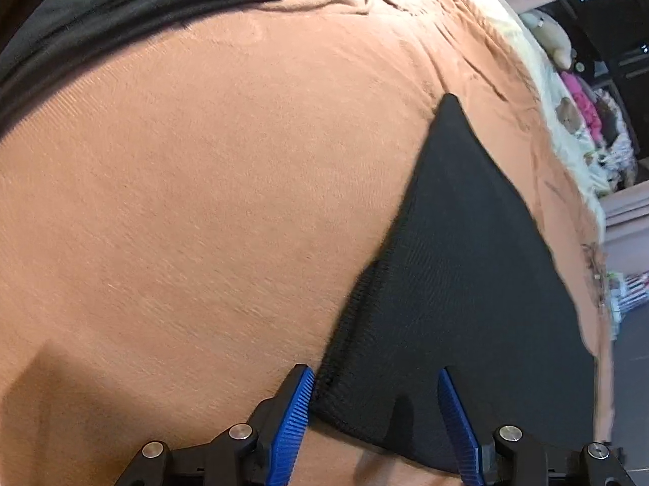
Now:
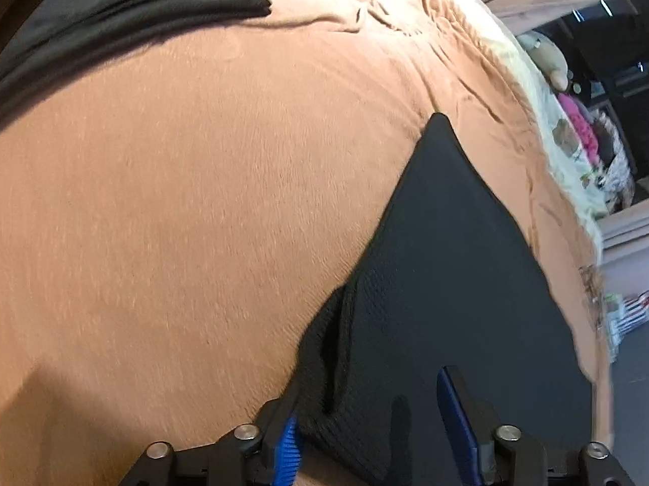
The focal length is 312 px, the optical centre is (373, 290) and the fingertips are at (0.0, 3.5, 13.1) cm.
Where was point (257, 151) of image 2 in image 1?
[290, 133]
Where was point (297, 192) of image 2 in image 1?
[329, 173]
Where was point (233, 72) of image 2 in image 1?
[258, 55]
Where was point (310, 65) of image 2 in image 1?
[329, 48]
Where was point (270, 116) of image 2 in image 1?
[299, 99]
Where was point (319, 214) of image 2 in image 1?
[350, 192]
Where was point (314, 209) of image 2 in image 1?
[345, 188]
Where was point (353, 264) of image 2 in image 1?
[381, 239]
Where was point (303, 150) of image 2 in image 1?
[333, 132]
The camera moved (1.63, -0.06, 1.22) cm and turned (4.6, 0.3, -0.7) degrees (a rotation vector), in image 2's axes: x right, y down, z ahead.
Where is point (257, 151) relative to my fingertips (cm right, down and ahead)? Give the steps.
Same point in image 1: (290, 133)
Lens distortion: too large to triangulate
Estimated depth ≈ 15.0 cm
Right of the camera ≈ -6.3 cm
Down from the camera ≈ -7.6 cm
From the fingertips = (right, down, depth) − fingertips = (-6.3, -7.6, 15.0) − (0.0, 3.5, 13.1) = (-6.3, -11.1, 1.9) cm
Is that point where the fingertips would close? no
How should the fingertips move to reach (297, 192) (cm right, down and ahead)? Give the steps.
Same point in image 1: (329, 173)
Lens distortion: small
Without the rotation = (329, 173) rotated by (-4.6, -0.3, 0.7) degrees = (330, 200)
Parallax in x = 330 − 297 = 33 px
Pixels from centre = 330 − 373 = -43 px
Depth = (focal length × move right − pixels from centre × move ahead) ÷ parallax = (312 × 1.63 − (-43) × 1.22) ÷ 33 = (508.56 − (-52.46)) ÷ 33 = 561.02 ÷ 33 = 17.0 cm
Right of the camera ≈ -4.4 cm
Down from the camera ≈ -5.6 cm
From the fingertips = (right, down, depth) − fingertips = (-4.4, -5.6, 17.0) − (0.0, 3.5, 13.1) = (-4.4, -9.1, 3.9) cm
Is that point where the fingertips would close? no
